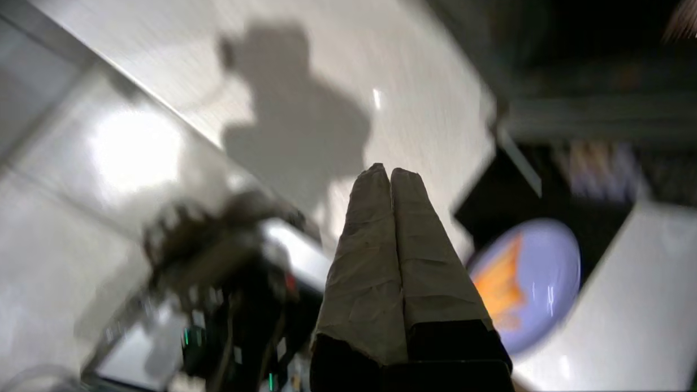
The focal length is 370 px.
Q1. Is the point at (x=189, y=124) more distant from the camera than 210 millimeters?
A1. Yes

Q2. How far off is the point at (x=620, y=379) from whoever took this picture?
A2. 716 millimeters

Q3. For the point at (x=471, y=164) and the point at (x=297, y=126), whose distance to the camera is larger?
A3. The point at (x=471, y=164)

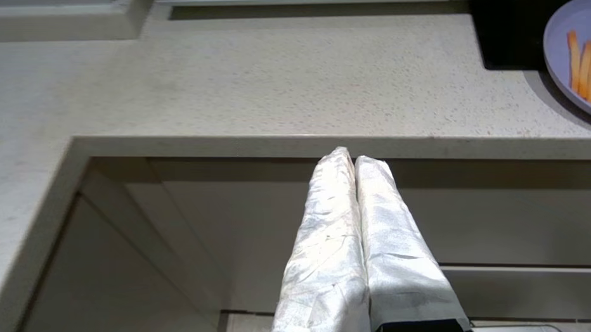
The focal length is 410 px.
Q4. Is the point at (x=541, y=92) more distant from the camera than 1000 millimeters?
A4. No

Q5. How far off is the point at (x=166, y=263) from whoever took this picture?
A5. 731 millimeters

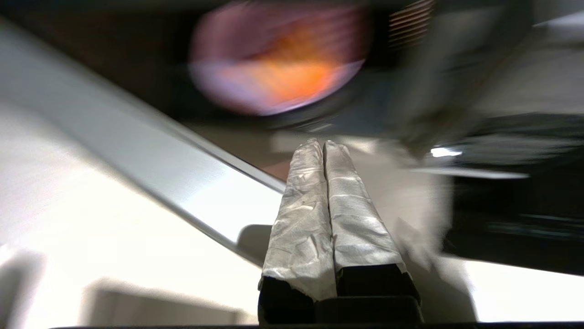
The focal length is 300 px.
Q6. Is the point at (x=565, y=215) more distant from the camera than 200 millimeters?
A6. Yes

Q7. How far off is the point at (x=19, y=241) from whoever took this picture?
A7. 485 millimeters

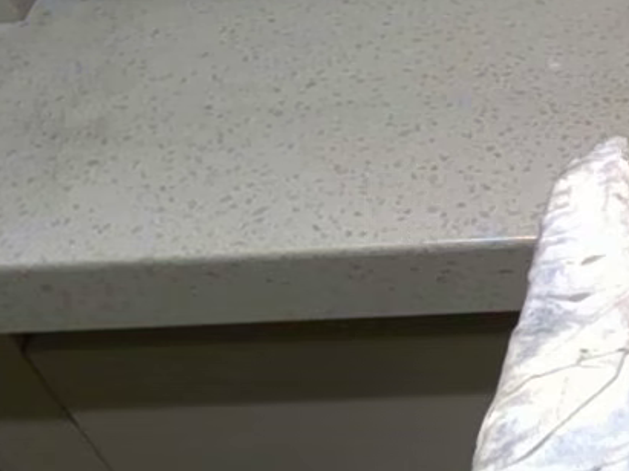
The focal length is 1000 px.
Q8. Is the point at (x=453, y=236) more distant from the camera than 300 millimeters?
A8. Yes

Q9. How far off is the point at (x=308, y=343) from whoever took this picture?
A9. 422 millimeters

